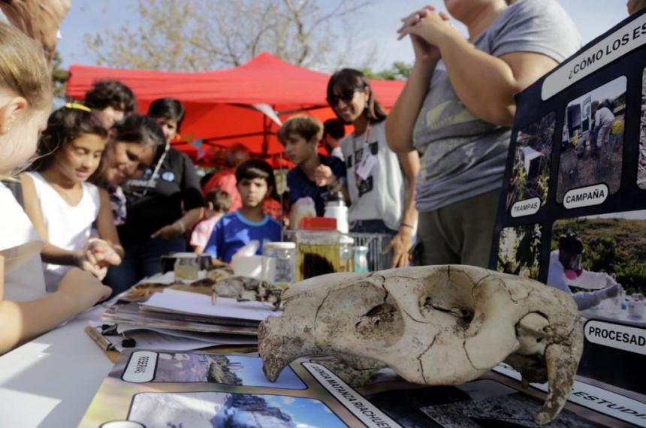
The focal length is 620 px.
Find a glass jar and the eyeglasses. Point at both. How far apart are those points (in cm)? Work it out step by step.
Glass jar: pixel (318, 247), depth ≈ 112.5 cm
Eyeglasses: pixel (343, 96), depth ≈ 190.1 cm
Difference in the image plane ≈ 42.9 cm
Depth difference = 190.1 − 112.5 = 77.6 cm
Total distance = √(difference in the image plane² + depth difference²) = √(42.9² + 77.6²) = 88.7 cm
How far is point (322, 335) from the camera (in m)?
0.624
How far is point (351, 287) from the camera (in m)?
0.635
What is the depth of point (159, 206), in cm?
202.2
